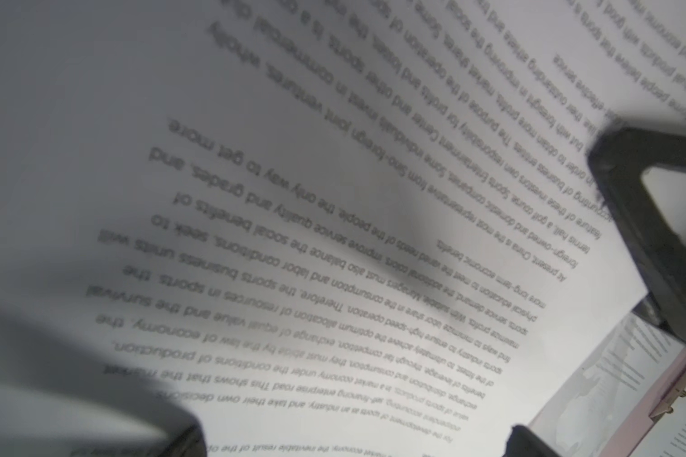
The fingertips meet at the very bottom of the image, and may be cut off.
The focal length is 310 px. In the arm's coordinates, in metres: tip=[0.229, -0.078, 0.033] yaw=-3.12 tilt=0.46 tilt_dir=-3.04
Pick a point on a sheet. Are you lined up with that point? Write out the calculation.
Sheet: pixel (271, 200)
Going straight down, the gripper lands at: (326, 396)
Error right in the image: about -0.013 m
Error up in the image: about 0.068 m
Image right, in the arm's axes = (cos(yaw), sin(yaw)) = (cos(-3.12), sin(-3.12)) = (-1.000, -0.022)
Image up, in the arm's axes = (-sin(yaw), cos(yaw)) = (0.022, -1.000)
Move = error right * image right + error up * image up = -0.013 * (-1.000, -0.022) + 0.068 * (0.022, -1.000) = (0.014, -0.068) m
Target = tip + move = (0.229, -0.078) + (0.014, -0.068) = (0.243, -0.146) m
Length of the move = sqrt(0.014^2 + (-0.068)^2) = 0.069 m
Lined up (within 0.02 m)? 0.069 >= 0.02, so no
